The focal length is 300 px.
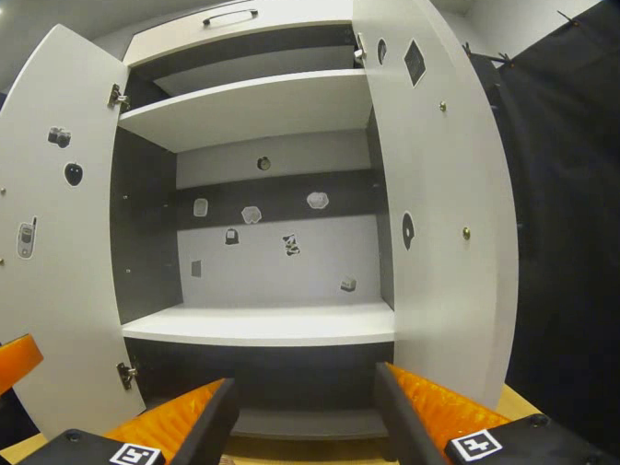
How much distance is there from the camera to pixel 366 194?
745mm

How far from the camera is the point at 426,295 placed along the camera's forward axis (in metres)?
0.27

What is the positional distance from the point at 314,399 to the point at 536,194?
1026 mm

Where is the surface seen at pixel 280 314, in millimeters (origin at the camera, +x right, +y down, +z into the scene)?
(-61, 196, 597)

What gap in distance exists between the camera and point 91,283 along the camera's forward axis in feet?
1.27

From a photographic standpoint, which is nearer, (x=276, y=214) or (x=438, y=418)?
(x=438, y=418)

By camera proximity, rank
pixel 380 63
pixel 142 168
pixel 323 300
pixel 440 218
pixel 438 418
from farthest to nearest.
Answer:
pixel 323 300, pixel 142 168, pixel 380 63, pixel 440 218, pixel 438 418

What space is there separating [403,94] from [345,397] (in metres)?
0.62

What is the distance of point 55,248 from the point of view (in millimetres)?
310

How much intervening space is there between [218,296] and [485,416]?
0.77 metres

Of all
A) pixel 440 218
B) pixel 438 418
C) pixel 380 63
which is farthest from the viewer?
pixel 380 63

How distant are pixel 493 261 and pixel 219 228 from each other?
711 mm

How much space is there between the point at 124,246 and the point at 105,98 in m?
0.34

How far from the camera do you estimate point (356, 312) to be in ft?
1.87

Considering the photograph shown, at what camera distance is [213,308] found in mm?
672

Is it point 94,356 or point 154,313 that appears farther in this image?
point 154,313

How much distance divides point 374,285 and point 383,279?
0.246 ft

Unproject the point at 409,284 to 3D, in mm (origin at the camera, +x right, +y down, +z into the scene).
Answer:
(119, 69, 331)

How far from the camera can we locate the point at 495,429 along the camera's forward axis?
0.196 feet

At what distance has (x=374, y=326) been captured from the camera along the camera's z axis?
1.477ft

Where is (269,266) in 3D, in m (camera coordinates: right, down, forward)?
(-0.106, 0.101, 0.761)

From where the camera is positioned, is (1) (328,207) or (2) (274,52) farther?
(1) (328,207)

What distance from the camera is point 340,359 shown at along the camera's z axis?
70.5 cm
